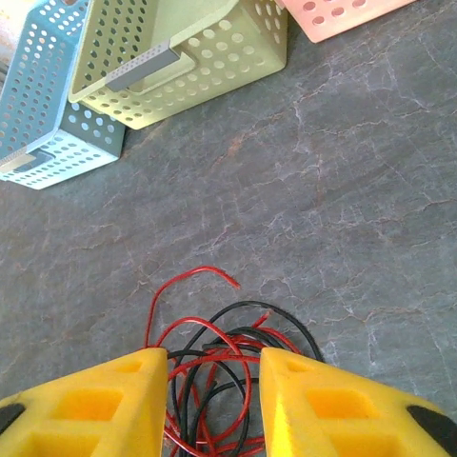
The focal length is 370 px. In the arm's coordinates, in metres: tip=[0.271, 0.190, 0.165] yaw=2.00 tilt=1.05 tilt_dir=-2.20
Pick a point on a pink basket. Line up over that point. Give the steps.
Pink basket: at (322, 19)
Spot straight below the gripper: (392, 374)
Error right in the image: about 0.003 m
Error up in the image: about 0.242 m
Image right, in the arm's axes = (cos(yaw), sin(yaw)) = (cos(2.00), sin(2.00)) = (-0.416, 0.909)
Image up, in the arm's axes = (-sin(yaw), cos(yaw)) = (-0.909, -0.416)
Move = error right * image right + error up * image up = 0.003 * (-0.416, 0.909) + 0.242 * (-0.909, -0.416) = (-0.221, -0.098) m
New position = tip + move = (0.271, 0.190) + (-0.221, -0.098) = (0.050, 0.092) m
Distance to move = sqrt((-0.221)^2 + (-0.098)^2) = 0.242 m
Lined up before moving (within 0.02 m)? 0.242 >= 0.02, so no
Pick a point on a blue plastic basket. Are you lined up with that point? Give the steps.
Blue plastic basket: at (45, 140)
Spot straight below the gripper: (392, 374)
Error right in the image: about -0.264 m
Error up in the image: about 0.220 m
Image right, in the arm's axes = (cos(yaw), sin(yaw)) = (cos(2.00), sin(2.00)) = (-0.416, 0.909)
Image up, in the arm's axes = (-sin(yaw), cos(yaw)) = (-0.909, -0.416)
Move = error right * image right + error up * image up = -0.264 * (-0.416, 0.909) + 0.220 * (-0.909, -0.416) = (-0.090, -0.331) m
New position = tip + move = (0.271, 0.190) + (-0.090, -0.331) = (0.181, -0.141) m
Distance to move = sqrt((-0.090)^2 + (-0.331)^2) = 0.343 m
Lined up (within 0.02 m)? 0.343 >= 0.02, so no
